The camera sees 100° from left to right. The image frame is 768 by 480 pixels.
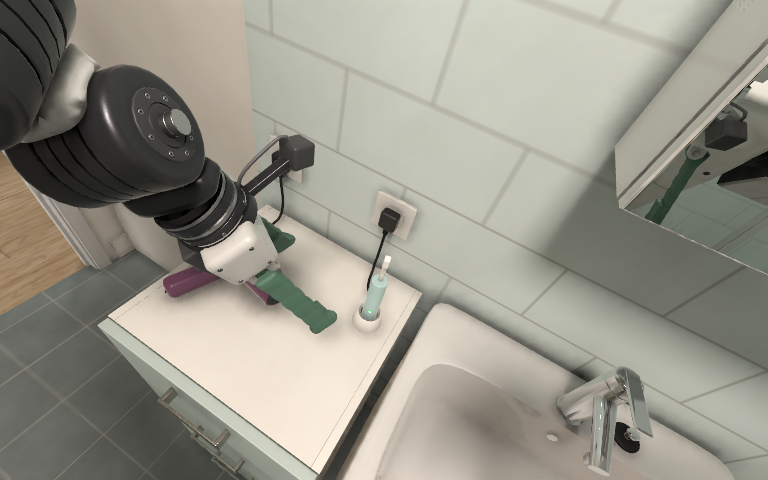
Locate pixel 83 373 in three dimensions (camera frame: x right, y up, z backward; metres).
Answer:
(-1.096, -0.487, -1.180)

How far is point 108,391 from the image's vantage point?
1.159 m

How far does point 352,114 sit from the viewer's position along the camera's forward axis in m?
0.549

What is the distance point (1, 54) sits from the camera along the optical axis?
0.123 metres

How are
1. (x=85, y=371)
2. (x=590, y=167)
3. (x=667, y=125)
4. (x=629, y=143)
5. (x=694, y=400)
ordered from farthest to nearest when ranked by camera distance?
(x=85, y=371) → (x=694, y=400) → (x=590, y=167) → (x=629, y=143) → (x=667, y=125)

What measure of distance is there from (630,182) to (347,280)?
20.77 inches

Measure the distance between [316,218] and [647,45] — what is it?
62.3 cm

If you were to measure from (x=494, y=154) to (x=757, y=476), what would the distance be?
763 millimetres

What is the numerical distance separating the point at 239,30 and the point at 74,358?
136.9 centimetres

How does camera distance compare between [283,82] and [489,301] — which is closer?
[283,82]

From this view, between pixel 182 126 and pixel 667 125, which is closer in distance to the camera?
pixel 182 126

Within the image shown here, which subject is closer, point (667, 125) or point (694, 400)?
point (667, 125)

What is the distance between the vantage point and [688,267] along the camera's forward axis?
1.437ft

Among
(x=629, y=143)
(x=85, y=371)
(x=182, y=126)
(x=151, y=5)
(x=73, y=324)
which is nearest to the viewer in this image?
(x=182, y=126)

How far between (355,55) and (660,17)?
1.188 ft

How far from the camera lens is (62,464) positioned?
1.008 metres

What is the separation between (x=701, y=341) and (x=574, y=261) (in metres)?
0.216

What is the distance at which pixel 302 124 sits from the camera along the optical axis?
0.614m

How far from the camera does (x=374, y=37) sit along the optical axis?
18.06 inches

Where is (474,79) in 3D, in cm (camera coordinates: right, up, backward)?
(12.0, 21.3, -42.9)

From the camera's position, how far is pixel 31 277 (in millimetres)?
1373

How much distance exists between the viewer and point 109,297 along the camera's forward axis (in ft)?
4.542

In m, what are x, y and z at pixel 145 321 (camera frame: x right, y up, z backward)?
(-0.410, -0.140, -0.556)
